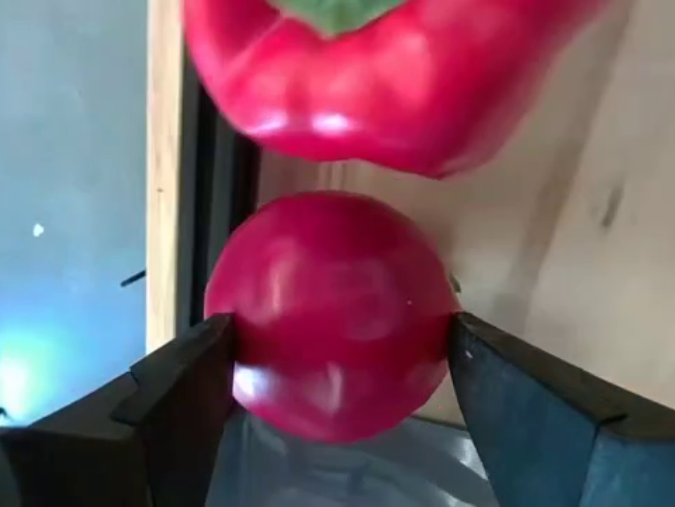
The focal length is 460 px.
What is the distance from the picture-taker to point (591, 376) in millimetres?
76

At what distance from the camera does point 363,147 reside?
71 millimetres

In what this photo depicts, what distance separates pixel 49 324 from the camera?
4.683ft

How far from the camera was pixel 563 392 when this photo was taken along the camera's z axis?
0.229ft

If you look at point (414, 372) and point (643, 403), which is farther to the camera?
point (414, 372)

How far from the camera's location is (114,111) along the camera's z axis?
1.091 m

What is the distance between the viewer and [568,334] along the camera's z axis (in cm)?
14.1

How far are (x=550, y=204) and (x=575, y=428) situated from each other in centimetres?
7.9

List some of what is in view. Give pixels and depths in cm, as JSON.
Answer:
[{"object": "bell pepper", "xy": [366, 78], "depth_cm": 6.6}, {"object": "round red fruit", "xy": [335, 313], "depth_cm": 9.6}]

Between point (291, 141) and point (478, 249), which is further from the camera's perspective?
point (478, 249)

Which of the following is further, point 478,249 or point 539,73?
point 478,249

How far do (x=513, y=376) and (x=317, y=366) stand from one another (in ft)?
0.125

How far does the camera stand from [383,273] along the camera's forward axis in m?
0.099

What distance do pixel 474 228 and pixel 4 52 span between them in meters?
1.432

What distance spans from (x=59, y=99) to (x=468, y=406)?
1.340 metres

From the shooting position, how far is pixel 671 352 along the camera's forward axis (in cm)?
13.5

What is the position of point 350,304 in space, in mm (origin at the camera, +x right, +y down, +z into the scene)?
(3, 11, 96)

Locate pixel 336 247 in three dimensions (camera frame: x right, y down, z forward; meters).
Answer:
(0.000, -0.001, 0.099)
